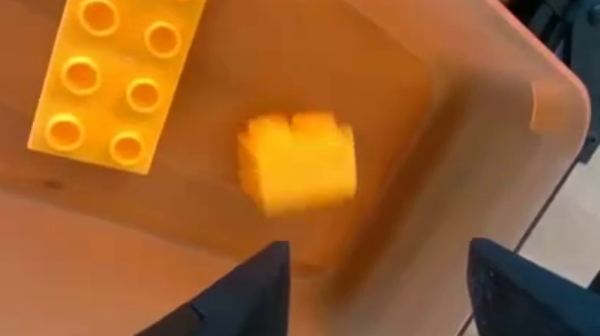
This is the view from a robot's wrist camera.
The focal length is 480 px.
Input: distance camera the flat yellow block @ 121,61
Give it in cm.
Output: 13.3 cm
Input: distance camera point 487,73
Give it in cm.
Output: 17.1 cm
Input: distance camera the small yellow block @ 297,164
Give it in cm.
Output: 15.6 cm
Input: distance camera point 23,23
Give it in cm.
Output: 14.2 cm
